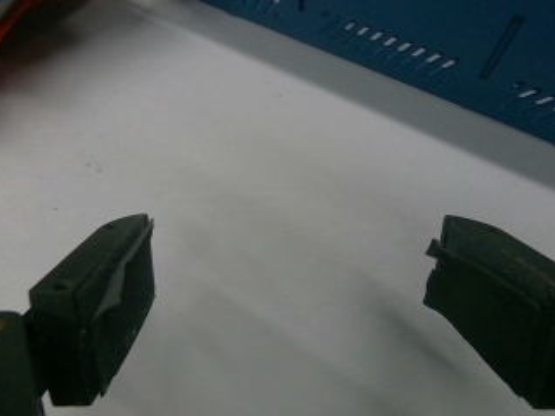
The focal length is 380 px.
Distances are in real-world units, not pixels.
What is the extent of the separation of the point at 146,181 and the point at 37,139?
0.171 feet

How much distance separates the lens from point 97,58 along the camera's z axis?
0.577 feet

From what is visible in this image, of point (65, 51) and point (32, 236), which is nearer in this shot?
point (32, 236)

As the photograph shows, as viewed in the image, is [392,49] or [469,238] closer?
[469,238]

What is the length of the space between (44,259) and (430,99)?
16.7cm

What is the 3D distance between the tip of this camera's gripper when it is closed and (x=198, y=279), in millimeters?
34

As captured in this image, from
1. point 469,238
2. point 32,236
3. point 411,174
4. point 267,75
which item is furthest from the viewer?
point 267,75

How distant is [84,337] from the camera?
59 mm

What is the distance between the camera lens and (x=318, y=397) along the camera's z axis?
0.105 metres

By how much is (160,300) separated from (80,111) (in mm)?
94

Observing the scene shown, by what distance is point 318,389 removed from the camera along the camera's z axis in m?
0.107

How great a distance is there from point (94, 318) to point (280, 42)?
165mm

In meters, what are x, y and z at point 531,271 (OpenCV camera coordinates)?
(0.045, 0.011, 0.068)

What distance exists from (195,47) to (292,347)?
0.147 metres

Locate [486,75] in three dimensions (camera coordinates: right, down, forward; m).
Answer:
(0.082, -0.052, 0.152)

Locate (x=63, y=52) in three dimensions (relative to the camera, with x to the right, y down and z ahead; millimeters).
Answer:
(-104, -76, 177)

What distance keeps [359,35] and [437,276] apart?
0.400 feet

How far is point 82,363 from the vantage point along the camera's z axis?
0.059 m

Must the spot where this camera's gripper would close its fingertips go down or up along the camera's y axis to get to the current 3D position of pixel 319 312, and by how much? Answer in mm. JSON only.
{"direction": "down", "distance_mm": 26}

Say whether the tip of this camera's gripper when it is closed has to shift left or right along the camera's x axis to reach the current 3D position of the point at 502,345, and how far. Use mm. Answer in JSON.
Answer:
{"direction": "right", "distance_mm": 40}

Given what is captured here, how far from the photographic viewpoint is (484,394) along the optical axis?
0.109 m

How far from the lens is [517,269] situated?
0.233 feet

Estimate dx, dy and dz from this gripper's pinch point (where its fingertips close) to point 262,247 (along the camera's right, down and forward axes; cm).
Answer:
(-0.8, 0.7, 1.6)

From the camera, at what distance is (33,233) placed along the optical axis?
0.126 meters

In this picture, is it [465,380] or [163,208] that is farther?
[163,208]

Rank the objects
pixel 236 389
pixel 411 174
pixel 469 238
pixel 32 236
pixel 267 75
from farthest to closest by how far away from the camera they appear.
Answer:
1. pixel 267 75
2. pixel 411 174
3. pixel 32 236
4. pixel 236 389
5. pixel 469 238

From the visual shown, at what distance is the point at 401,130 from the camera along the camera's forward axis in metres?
0.160
